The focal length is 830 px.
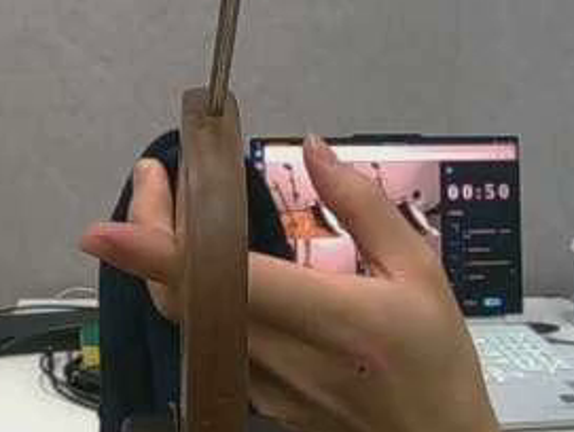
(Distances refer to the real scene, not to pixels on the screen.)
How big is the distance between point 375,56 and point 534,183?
12.32 inches

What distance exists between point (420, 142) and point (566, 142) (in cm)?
32.5

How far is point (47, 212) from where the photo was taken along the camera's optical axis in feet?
3.942

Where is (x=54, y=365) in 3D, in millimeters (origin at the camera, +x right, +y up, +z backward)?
(-276, -177, -952)

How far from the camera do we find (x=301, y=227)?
1.036 m

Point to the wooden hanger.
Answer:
(214, 299)

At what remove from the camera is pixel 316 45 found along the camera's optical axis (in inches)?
47.77

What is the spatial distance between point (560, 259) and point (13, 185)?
0.841 m

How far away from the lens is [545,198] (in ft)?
4.345

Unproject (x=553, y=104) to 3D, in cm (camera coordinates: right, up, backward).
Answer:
(38.5, 16.2, -129.2)

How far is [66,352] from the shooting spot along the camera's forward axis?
3.217 feet

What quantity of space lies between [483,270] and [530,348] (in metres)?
0.114

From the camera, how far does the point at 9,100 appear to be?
45.55 inches

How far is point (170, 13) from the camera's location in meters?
1.169

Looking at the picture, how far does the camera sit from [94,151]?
3.918 feet
